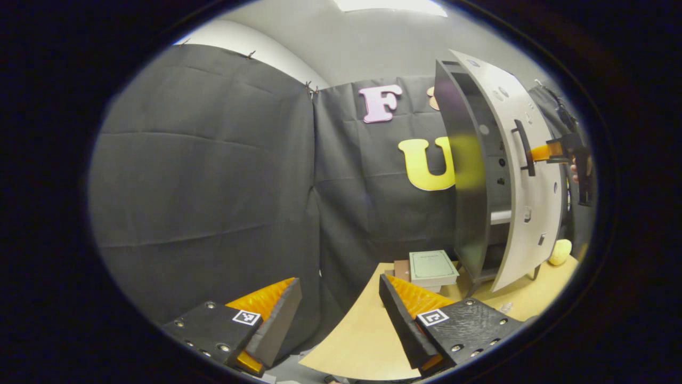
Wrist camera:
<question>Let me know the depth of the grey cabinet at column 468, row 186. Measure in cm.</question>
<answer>48.8 cm</answer>
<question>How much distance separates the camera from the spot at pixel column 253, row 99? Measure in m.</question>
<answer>0.648 m</answer>
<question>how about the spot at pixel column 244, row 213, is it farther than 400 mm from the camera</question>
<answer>yes</answer>
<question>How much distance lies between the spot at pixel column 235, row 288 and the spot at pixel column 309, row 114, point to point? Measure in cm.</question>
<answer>124.6 cm</answer>
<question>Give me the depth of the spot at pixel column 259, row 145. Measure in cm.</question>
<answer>69.4 cm</answer>
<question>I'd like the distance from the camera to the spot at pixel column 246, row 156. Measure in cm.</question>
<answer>62.9 cm</answer>
